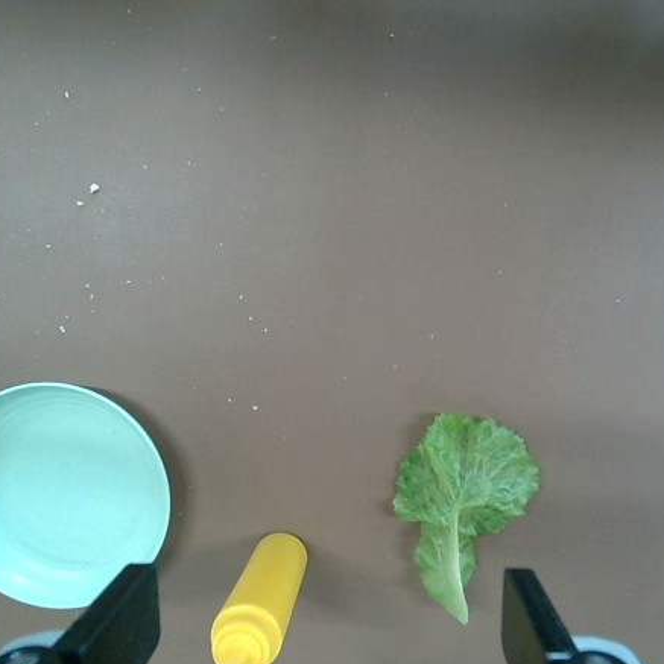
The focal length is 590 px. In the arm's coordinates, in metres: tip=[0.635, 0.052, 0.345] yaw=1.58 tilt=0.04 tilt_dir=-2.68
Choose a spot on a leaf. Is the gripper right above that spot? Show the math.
Leaf: at (470, 477)
Spot straight below the gripper: (365, 404)
Gap right in the image ~ 0.087 m
Gap up in the image ~ -0.062 m
Image right, in the arm's axes = (cos(yaw), sin(yaw)) = (cos(1.58), sin(1.58)) = (-0.009, 1.000)
Image up, in the arm's axes = (-sin(yaw), cos(yaw)) = (-1.000, -0.009)
Move = gap right * image right + gap up * image up = 0.087 * (-0.009, 1.000) + (-0.062) * (-1.000, -0.009) = (0.061, 0.088) m
Target = tip + move = (0.635, 0.052) + (0.061, 0.088) = (0.696, 0.140) m
Length of the move = sqrt(0.061**2 + 0.088**2) = 0.107 m
Lined up (within 0.02 m)? 0.107 >= 0.02, so no
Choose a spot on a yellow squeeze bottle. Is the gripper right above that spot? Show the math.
Yellow squeeze bottle: at (251, 623)
Spot straight below the gripper: (365, 404)
Gap right in the image ~ -0.072 m
Gap up in the image ~ -0.120 m
Image right, in the arm's axes = (cos(yaw), sin(yaw)) = (cos(1.58), sin(1.58)) = (-0.009, 1.000)
Image up, in the arm's axes = (-sin(yaw), cos(yaw)) = (-1.000, -0.009)
Move = gap right * image right + gap up * image up = -0.072 * (-0.009, 1.000) + (-0.120) * (-1.000, -0.009) = (0.121, -0.071) m
Target = tip + move = (0.635, 0.052) + (0.121, -0.071) = (0.756, -0.019) m
Length of the move = sqrt(0.121**2 + (-0.071)**2) = 0.140 m
Lined up (within 0.02 m)? 0.140 >= 0.02, so no
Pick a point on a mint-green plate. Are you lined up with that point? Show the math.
Mint-green plate: at (55, 497)
Spot straight below the gripper: (365, 404)
Gap right in the image ~ -0.277 m
Gap up in the image ~ -0.079 m
Image right, in the arm's axes = (cos(yaw), sin(yaw)) = (cos(1.58), sin(1.58)) = (-0.009, 1.000)
Image up, in the arm's axes = (-sin(yaw), cos(yaw)) = (-1.000, -0.009)
Move = gap right * image right + gap up * image up = -0.277 * (-0.009, 1.000) + (-0.079) * (-1.000, -0.009) = (0.081, -0.276) m
Target = tip + move = (0.635, 0.052) + (0.081, -0.276) = (0.716, -0.224) m
Length of the move = sqrt(0.081**2 + (-0.276)**2) = 0.288 m
Lined up (within 0.02 m)? 0.288 >= 0.02, so no
